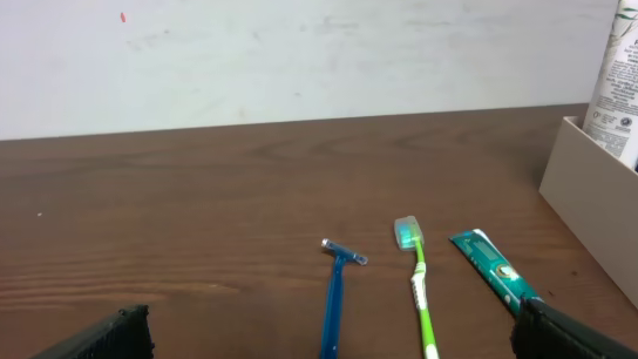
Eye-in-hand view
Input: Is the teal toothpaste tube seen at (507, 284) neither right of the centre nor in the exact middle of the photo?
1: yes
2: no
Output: 2: no
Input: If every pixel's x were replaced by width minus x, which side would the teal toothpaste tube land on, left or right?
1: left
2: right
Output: 1: left
